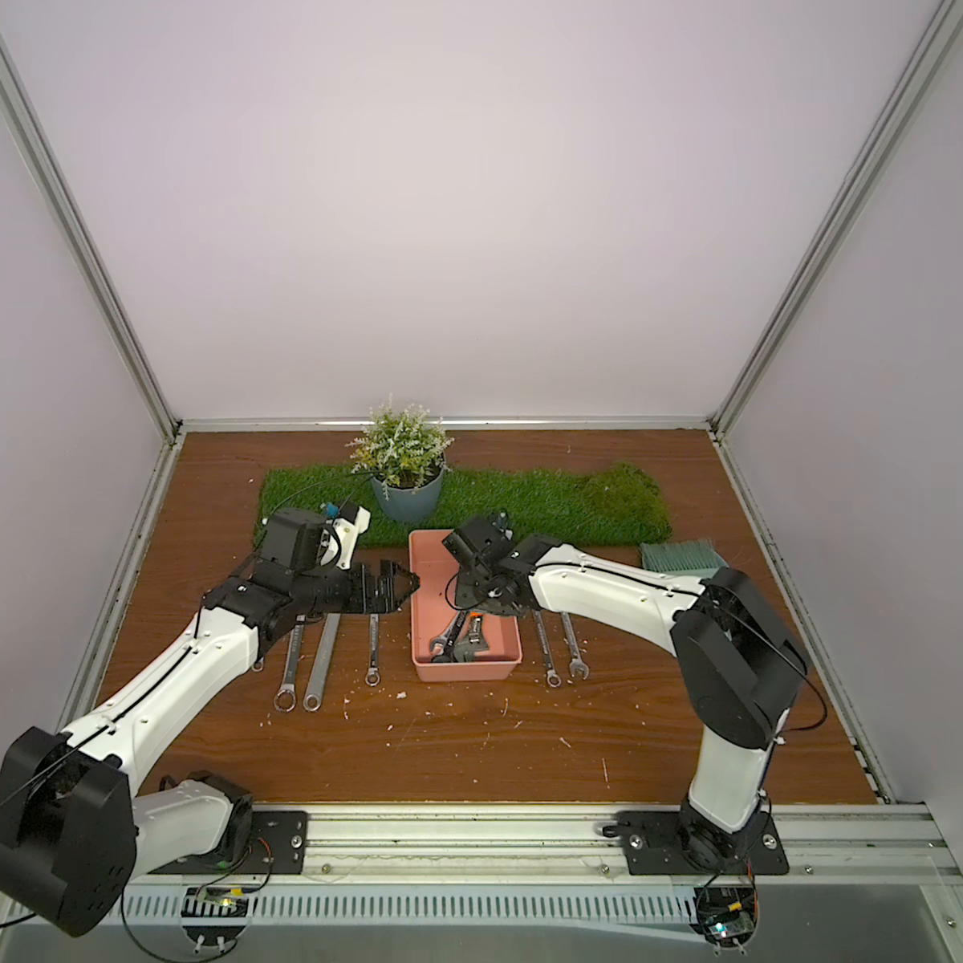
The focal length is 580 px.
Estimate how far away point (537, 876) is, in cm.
73.1
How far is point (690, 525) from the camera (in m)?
1.073
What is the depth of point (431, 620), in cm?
93.8
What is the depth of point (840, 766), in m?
0.812
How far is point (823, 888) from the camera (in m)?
0.718
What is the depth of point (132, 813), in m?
0.427
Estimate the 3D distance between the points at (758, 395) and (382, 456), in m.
0.776
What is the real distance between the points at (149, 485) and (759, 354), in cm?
123.0
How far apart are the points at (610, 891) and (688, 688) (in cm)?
39.6
